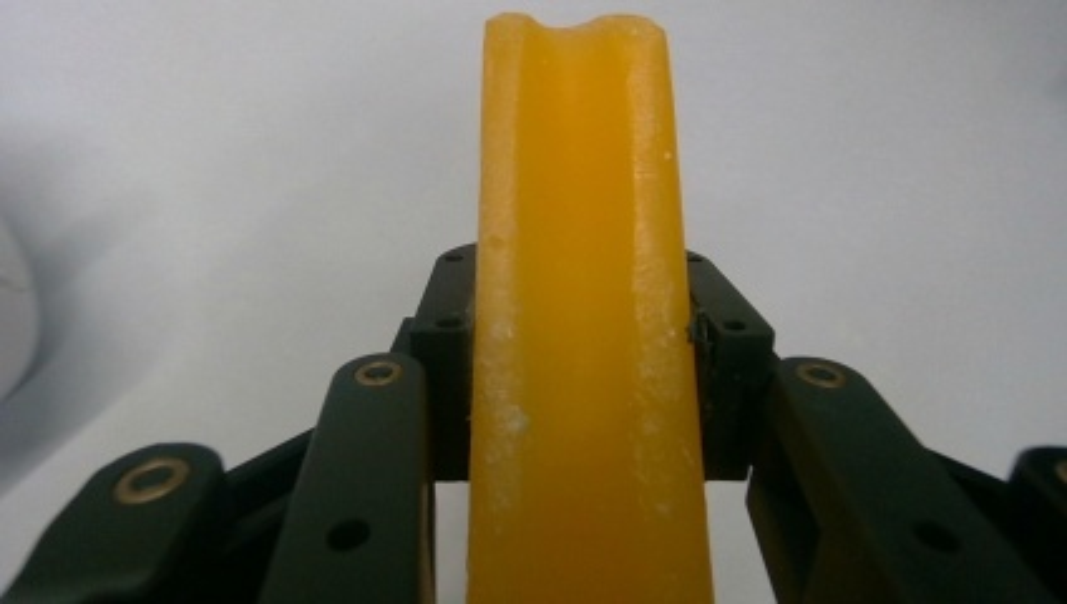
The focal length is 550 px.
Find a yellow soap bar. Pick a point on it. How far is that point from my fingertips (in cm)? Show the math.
Where the fingertips would meet: pixel (557, 278), depth ≈ 10.8 cm
Yellow soap bar: pixel (587, 474), depth ≈ 7.5 cm
Forward = object depth - fingertip depth = 7.5 - 10.8 = -3.3 cm
Right of the fingertips ≈ 0.3 cm
Down from the fingertips ≈ 2.8 cm
Distance = √(forward² + right² + down²) = √((-3.3)² + 0.3² + 2.8²) = 4.3 cm
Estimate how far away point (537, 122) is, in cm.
9.1
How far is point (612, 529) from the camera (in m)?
0.073
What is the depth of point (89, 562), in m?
0.048
